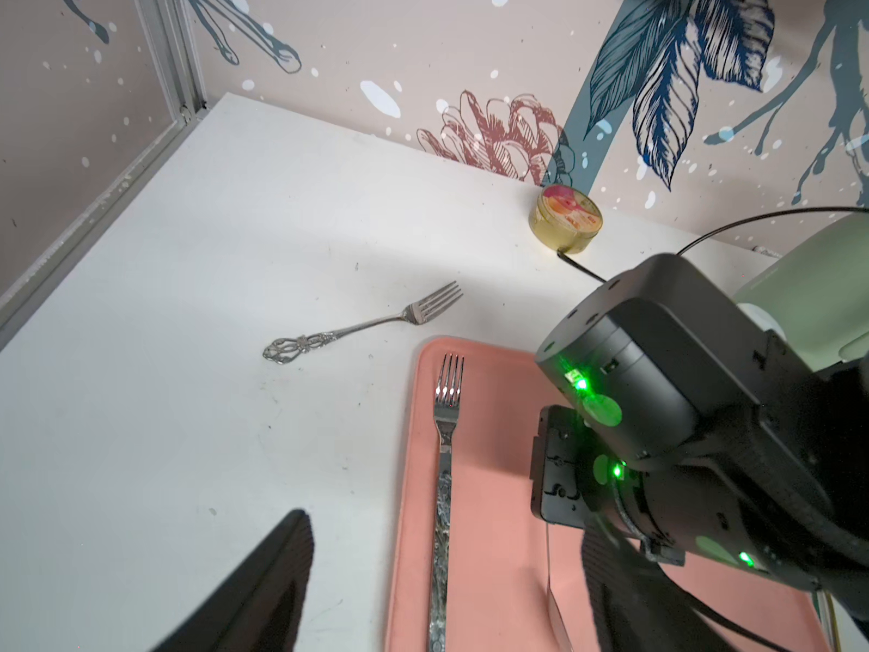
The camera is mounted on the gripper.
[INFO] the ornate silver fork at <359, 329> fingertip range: 11.6 inches
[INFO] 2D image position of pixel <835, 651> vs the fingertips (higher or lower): lower
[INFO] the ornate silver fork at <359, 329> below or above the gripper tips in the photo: above
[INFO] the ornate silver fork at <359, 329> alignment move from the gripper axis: left by 3.6 inches / down by 3.5 inches
